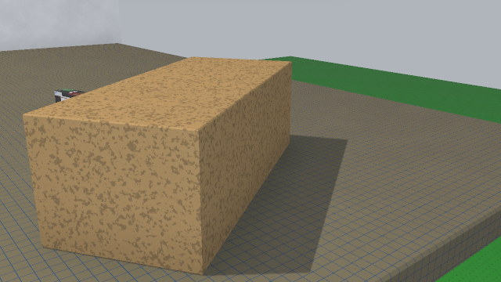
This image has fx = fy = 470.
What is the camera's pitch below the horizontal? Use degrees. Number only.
18
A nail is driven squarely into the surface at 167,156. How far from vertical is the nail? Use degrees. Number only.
90
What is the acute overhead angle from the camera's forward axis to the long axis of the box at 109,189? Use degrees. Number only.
16
